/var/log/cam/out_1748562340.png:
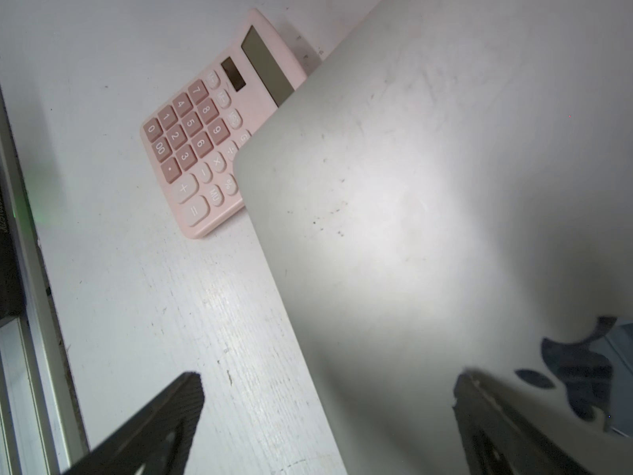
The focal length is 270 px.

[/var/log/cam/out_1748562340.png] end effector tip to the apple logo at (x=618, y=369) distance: 3.5 in
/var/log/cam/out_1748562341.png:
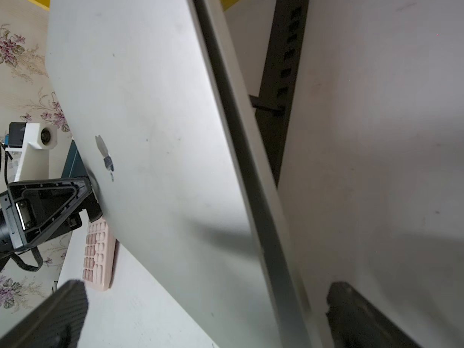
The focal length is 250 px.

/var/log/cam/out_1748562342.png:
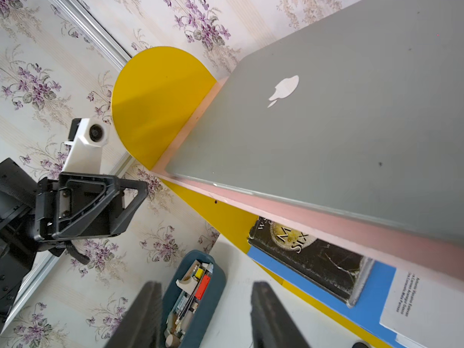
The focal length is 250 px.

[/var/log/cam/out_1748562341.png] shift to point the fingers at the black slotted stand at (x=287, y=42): 2.4 in to the right, then 2.8 in up
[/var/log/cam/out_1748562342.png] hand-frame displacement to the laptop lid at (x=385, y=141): 3.9 in to the right, then 1.2 in up, then 2.4 in forward
